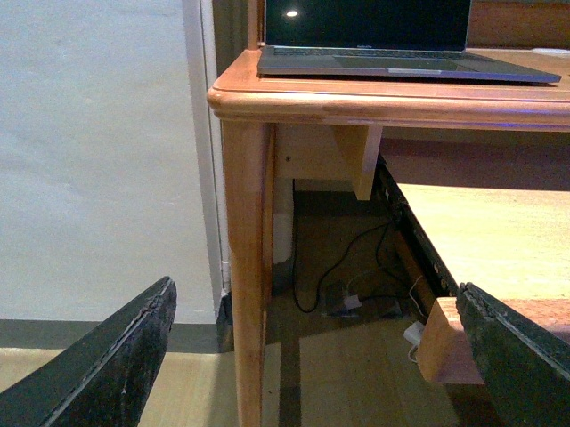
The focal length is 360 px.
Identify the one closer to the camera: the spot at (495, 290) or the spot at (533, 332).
The spot at (533, 332)

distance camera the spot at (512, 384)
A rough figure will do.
Around 8 cm

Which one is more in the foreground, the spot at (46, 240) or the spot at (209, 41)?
The spot at (209, 41)

